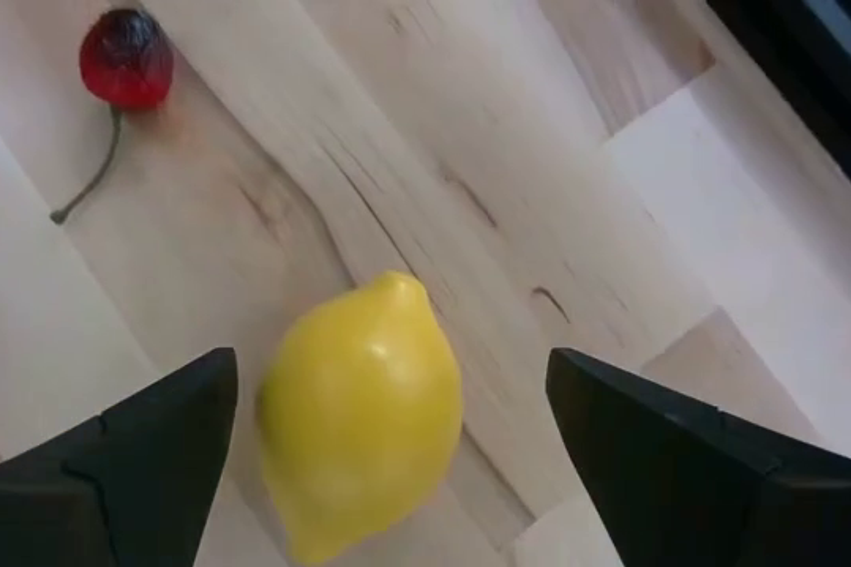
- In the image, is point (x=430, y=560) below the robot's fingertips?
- Yes
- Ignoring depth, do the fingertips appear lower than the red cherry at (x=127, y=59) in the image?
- Yes
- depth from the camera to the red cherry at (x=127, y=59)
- 12.4 centimeters
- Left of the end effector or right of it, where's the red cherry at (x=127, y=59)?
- Left
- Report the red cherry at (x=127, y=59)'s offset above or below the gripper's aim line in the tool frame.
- 6.3 centimeters up
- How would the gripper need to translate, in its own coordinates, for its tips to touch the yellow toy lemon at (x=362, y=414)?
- 1.0 centimeters left, 0.5 centimeters down and 0.9 centimeters back
